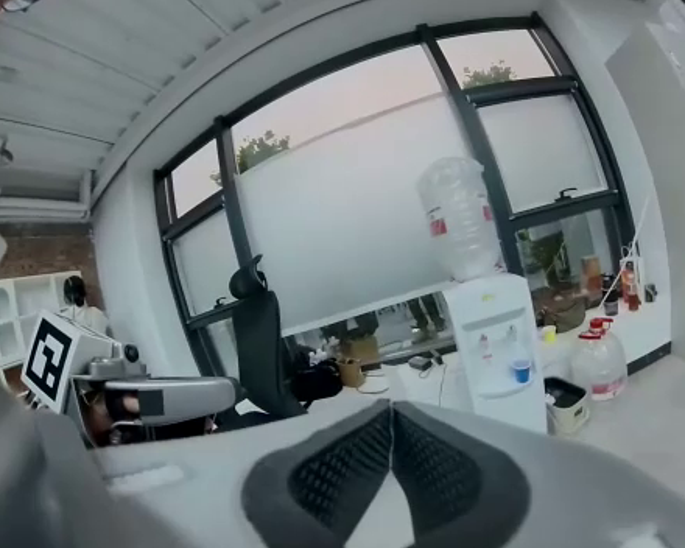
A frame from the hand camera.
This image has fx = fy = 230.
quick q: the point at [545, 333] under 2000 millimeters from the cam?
Yes
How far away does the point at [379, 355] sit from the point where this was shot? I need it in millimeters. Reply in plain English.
In camera coordinates, the point at [379, 355] has a depth of 1618 millimeters.
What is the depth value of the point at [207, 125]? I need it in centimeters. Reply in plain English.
The camera is separated from the point at [207, 125] by 178.8 centimeters.
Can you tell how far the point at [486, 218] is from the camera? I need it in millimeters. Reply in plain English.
From the viewpoint of this photo, the point at [486, 218] is 745 millimeters away.
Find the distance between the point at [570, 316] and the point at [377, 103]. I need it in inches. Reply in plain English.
The distance separating the point at [570, 316] and the point at [377, 103] is roughly 71.3 inches.
